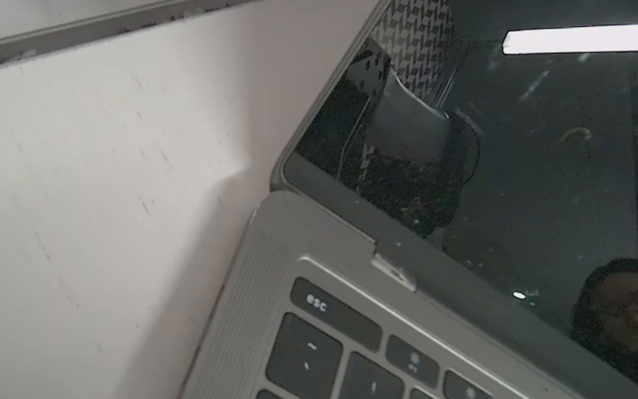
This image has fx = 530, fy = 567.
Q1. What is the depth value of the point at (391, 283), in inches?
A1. approx. 6.1in

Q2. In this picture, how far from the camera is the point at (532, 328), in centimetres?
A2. approx. 17.2cm

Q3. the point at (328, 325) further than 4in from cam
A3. yes

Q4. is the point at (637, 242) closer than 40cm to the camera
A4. yes

